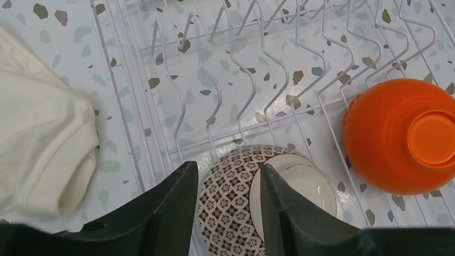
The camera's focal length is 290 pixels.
Q1. If the camera pans left, will the orange bowl at (405, 136) drift toward the middle of the frame?
A1. no

Q2. If you were moving the orange bowl at (405, 136) instead, would you move it right or left, as the camera sees it, to put it dead centre?
A2. left

